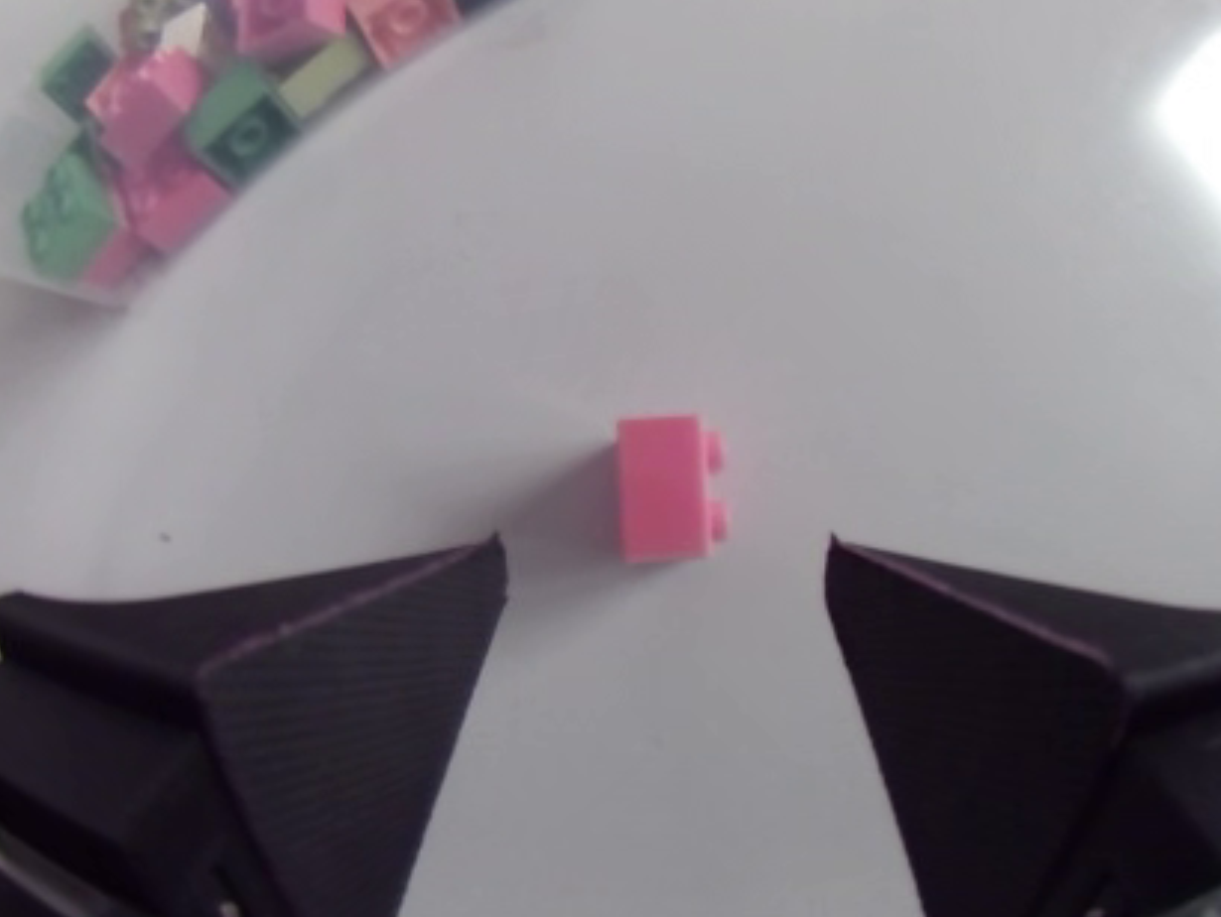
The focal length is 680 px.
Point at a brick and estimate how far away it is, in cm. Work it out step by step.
Position in the image: (668, 492)
Opposite edges: (666, 415), (674, 560)
Apparent span = √((674 − 666)² + (560 − 415)²) = 145 px
Actual span ≈ 3.2 cm
Distance from the camera = focal length × actual span / apparent span = 680 × 3.2 / 145 = 15.0 cm
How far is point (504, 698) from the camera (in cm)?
16.4
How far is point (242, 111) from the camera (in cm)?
16.7
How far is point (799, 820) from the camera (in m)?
0.156
